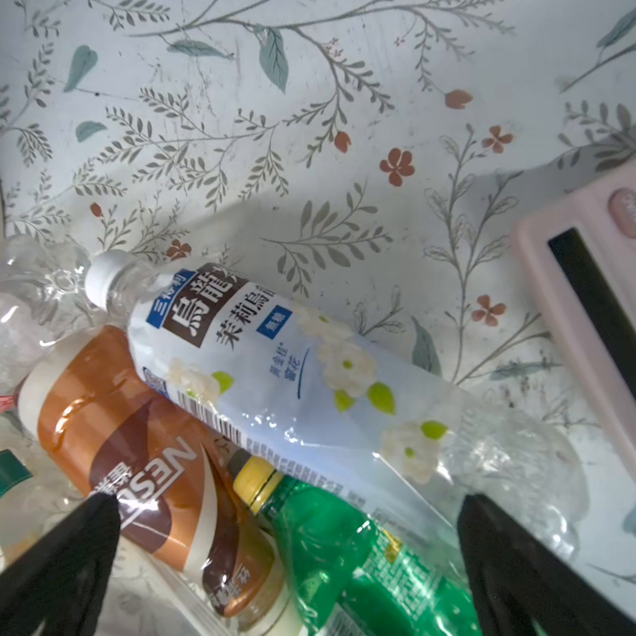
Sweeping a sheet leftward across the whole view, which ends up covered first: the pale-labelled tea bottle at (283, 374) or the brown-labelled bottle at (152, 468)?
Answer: the pale-labelled tea bottle
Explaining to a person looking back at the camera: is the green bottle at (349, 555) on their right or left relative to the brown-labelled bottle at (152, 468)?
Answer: left
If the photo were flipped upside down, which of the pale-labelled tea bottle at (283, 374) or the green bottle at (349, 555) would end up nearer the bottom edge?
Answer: the pale-labelled tea bottle
